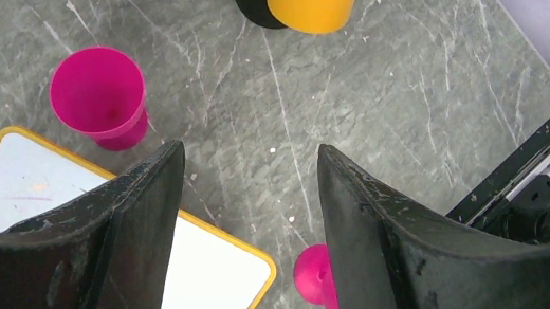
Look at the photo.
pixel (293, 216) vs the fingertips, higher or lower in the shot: Lower
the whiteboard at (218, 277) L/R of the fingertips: Left
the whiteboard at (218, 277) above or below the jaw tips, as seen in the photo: Below
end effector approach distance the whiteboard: 46 millimetres
